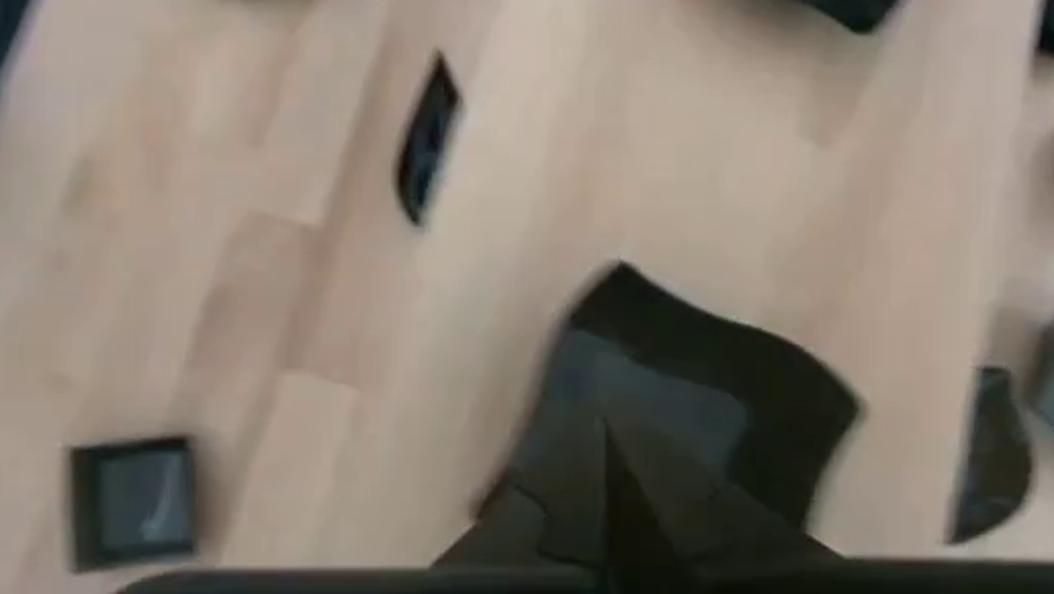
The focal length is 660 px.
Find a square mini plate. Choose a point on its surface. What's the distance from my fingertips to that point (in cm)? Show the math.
Where the fingertips would meet: pixel (601, 429), depth ~ 10.9 cm
Square mini plate: pixel (129, 476), depth ~ 33.4 cm
Forward = object depth - fingertip depth = 33.4 - 10.9 = 22.5 cm
Right of the fingertips ~ -21.7 cm
Down from the fingertips ~ 6.2 cm
Distance = sqrt(forward**2 + right**2 + down**2) = sqrt(22.5**2 + (-21.7)**2 + 6.2**2) = 31.9 cm
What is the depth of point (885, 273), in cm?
22.6
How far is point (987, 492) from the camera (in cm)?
34.9
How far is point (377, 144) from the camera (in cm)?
37.6
